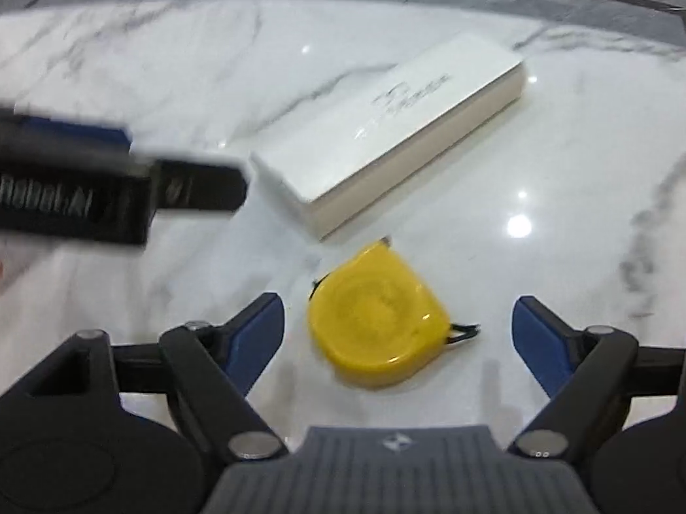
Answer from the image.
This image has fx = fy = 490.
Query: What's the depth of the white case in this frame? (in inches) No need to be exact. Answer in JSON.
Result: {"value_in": 9}
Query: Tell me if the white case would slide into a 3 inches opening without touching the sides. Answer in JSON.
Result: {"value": true}
